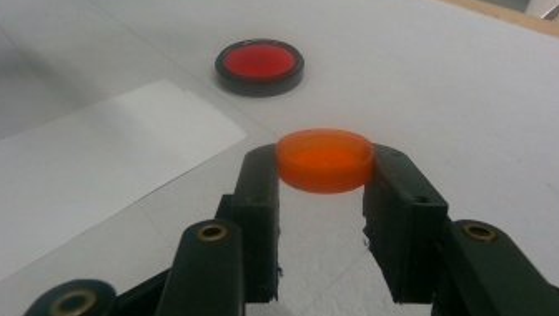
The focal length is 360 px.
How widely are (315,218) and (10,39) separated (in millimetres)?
330

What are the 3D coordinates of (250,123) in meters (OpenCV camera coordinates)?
(-0.019, -0.023, 0.242)

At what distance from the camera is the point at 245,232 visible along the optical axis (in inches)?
2.85

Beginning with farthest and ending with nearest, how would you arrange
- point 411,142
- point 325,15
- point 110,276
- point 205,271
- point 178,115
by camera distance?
point 325,15
point 178,115
point 411,142
point 110,276
point 205,271

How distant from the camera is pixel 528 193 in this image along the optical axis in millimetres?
195

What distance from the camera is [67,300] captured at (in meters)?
0.057

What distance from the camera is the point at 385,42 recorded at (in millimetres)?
328

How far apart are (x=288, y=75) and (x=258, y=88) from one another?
24 mm

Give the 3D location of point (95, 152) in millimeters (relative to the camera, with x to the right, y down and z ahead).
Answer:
(-112, -4, 223)

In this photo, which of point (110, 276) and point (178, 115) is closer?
point (110, 276)

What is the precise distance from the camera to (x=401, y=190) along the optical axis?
74mm

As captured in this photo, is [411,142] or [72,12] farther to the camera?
[72,12]

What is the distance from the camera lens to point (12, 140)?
0.231 m

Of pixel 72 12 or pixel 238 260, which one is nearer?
pixel 238 260

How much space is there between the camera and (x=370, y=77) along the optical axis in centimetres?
28.4

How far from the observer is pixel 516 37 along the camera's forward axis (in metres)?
0.332

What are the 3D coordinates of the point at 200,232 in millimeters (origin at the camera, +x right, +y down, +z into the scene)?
(-15, 14, 68)

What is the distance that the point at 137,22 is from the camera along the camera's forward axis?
359 millimetres

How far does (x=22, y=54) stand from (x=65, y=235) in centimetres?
21.6

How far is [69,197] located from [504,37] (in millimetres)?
378

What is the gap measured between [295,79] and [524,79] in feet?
0.605

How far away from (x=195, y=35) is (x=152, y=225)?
214 millimetres

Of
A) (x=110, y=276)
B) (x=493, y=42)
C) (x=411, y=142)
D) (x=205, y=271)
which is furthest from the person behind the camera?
(x=493, y=42)
